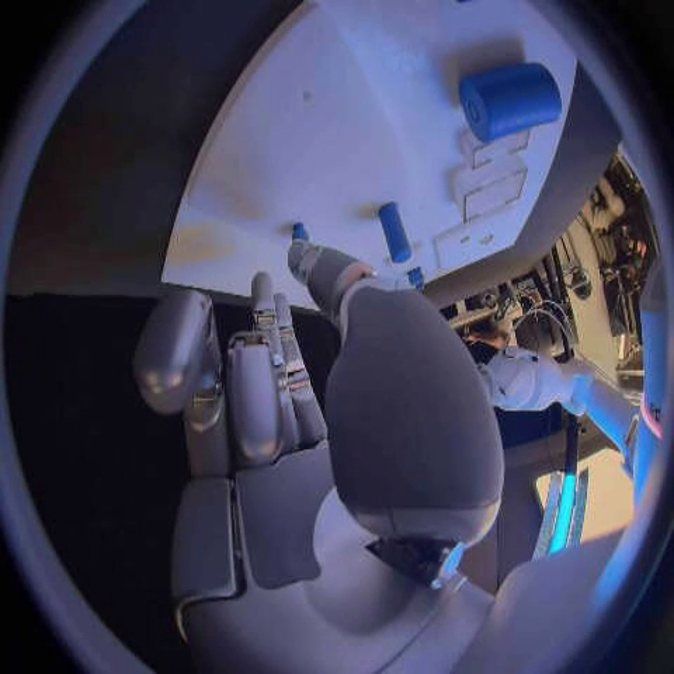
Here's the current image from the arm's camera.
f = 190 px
Given 17 cm, is the spot at pixel (434, 263) nearer the camera than that?
No
Along the viewing direction, how far away is the spot at pixel (183, 170)? [centimetres]
7.8 cm
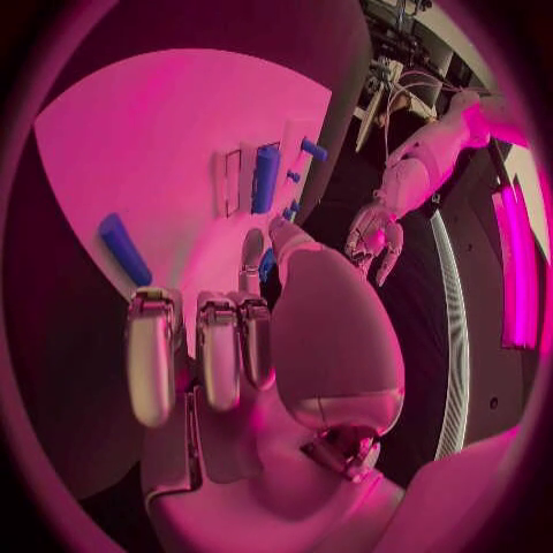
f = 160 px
Given 20 cm, is the spot at pixel (190, 202) nearer the camera than that?
Yes
Along the viewing direction, how far away is the spot at pixel (180, 230)? [centimetres]
12.3 cm
